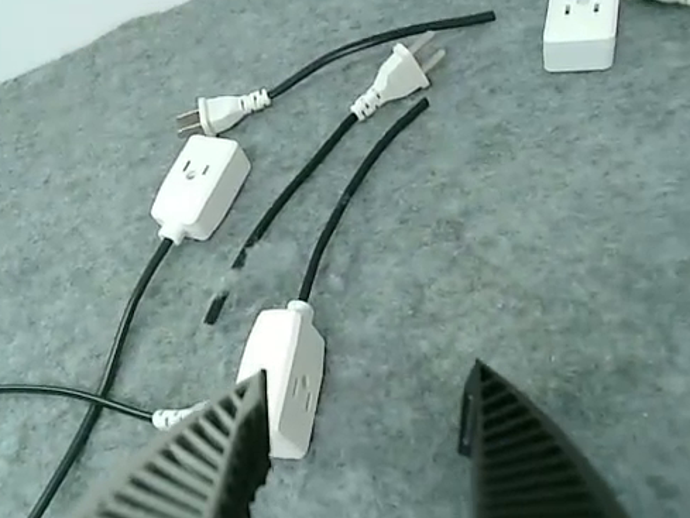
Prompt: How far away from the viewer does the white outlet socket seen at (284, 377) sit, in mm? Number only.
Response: 219

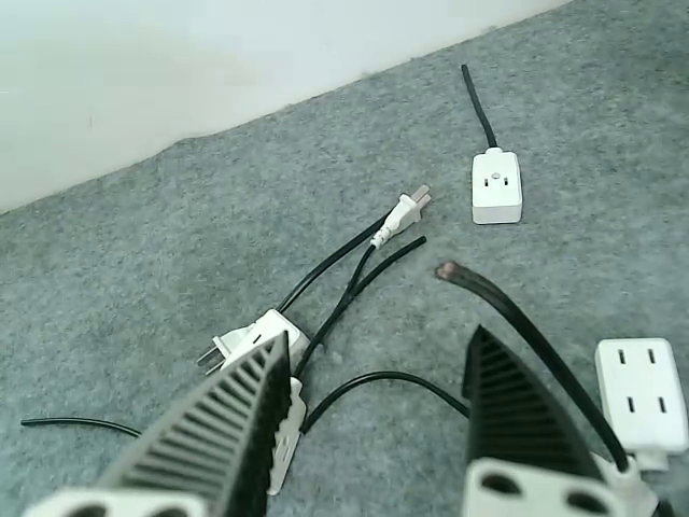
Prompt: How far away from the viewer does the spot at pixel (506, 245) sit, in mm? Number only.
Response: 305

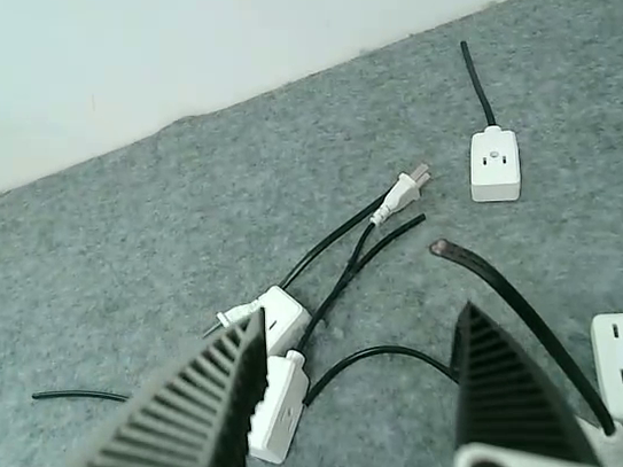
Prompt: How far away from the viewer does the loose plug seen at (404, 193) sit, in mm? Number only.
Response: 344

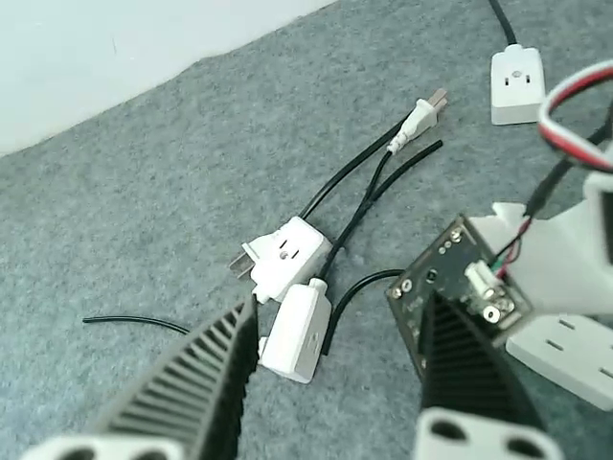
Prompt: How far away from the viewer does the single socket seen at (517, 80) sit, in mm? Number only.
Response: 270

